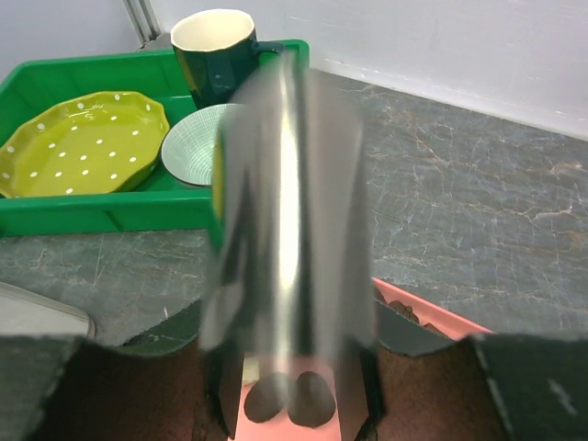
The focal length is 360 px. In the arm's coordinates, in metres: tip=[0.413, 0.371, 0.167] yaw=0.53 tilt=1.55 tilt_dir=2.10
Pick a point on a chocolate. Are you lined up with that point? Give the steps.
Chocolate: at (262, 409)
Spot straight below the gripper: (304, 375)
Error right in the image ≈ -0.028 m
Error up in the image ≈ -0.026 m
Image right, in the arm's axes = (cos(yaw), sin(yaw)) = (cos(0.53), sin(0.53)) = (0.863, 0.506)
Image up, in the arm's axes = (-sin(yaw), cos(yaw)) = (-0.506, 0.863)
Move = error right × image right + error up × image up = -0.028 × (0.863, 0.506) + (-0.026) × (-0.506, 0.863) = (-0.011, -0.037) m
Target = tip + move = (0.413, 0.371) + (-0.011, -0.037) = (0.402, 0.334) m
Length of the move = √((-0.011)² + (-0.037)²) = 0.039 m
Lined up (within 0.02 m)? 0.039 ≥ 0.02, so no
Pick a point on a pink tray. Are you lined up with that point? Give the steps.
Pink tray: at (447, 322)
Spot straight below the gripper: (304, 375)
Error right in the image ≈ 0.109 m
Error up in the image ≈ 0.032 m
Image right, in the arm's axes = (cos(yaw), sin(yaw)) = (cos(0.53), sin(0.53)) = (0.863, 0.506)
Image up, in the arm's axes = (-sin(yaw), cos(yaw)) = (-0.506, 0.863)
Move = error right × image right + error up × image up = 0.109 × (0.863, 0.506) + 0.032 × (-0.506, 0.863) = (0.078, 0.083) m
Target = tip + move = (0.413, 0.371) + (0.078, 0.083) = (0.491, 0.454) m
Length of the move = √(0.078² + 0.083²) = 0.114 m
Lined up (within 0.02 m)? 0.114 ≥ 0.02, so no
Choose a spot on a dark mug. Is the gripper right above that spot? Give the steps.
Dark mug: at (213, 37)
Spot straight below the gripper: (304, 375)
Error right in the image ≈ -0.079 m
Error up in the image ≈ 0.305 m
Image right, in the arm's axes = (cos(yaw), sin(yaw)) = (cos(0.53), sin(0.53)) = (0.863, 0.506)
Image up, in the arm's axes = (-sin(yaw), cos(yaw)) = (-0.506, 0.863)
Move = error right × image right + error up × image up = -0.079 × (0.863, 0.506) + 0.305 × (-0.506, 0.863) = (-0.223, 0.223) m
Target = tip + move = (0.413, 0.371) + (-0.223, 0.223) = (0.190, 0.594) m
Length of the move = √((-0.223)² + 0.223²) = 0.315 m
Lined up (within 0.02 m)? 0.315 ≥ 0.02, so no
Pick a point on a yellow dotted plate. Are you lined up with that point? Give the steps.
Yellow dotted plate: at (95, 142)
Spot straight below the gripper: (304, 375)
Error right in the image ≈ -0.240 m
Error up in the image ≈ 0.266 m
Image right, in the arm's axes = (cos(yaw), sin(yaw)) = (cos(0.53), sin(0.53)) = (0.863, 0.506)
Image up, in the arm's axes = (-sin(yaw), cos(yaw)) = (-0.506, 0.863)
Move = error right × image right + error up × image up = -0.240 × (0.863, 0.506) + 0.266 × (-0.506, 0.863) = (-0.342, 0.108) m
Target = tip + move = (0.413, 0.371) + (-0.342, 0.108) = (0.071, 0.479) m
Length of the move = √((-0.342)² + 0.108²) = 0.359 m
Lined up (within 0.02 m)? 0.359 ≥ 0.02, so no
